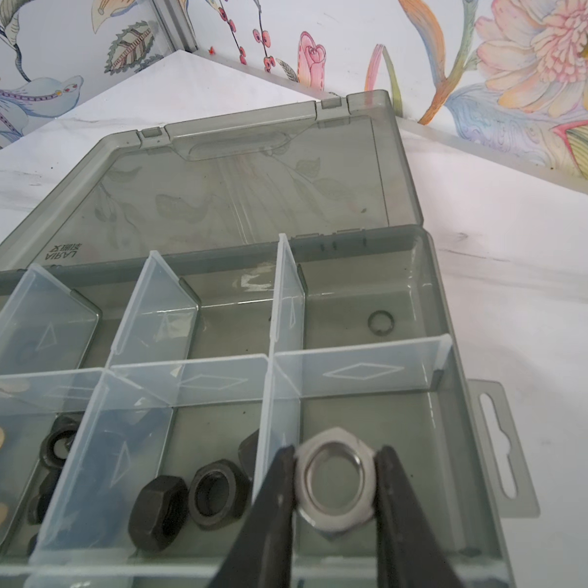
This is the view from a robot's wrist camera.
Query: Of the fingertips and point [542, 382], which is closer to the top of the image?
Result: point [542, 382]
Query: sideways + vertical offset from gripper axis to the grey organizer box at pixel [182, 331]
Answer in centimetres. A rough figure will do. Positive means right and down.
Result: (-9, 3)
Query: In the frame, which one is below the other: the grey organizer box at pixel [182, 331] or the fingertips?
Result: the fingertips
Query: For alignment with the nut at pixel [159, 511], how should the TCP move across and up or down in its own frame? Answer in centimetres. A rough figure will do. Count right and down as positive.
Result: (-7, 5)
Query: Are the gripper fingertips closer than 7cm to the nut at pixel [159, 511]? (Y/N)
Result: N
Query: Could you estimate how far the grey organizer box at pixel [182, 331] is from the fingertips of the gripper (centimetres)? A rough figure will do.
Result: 14
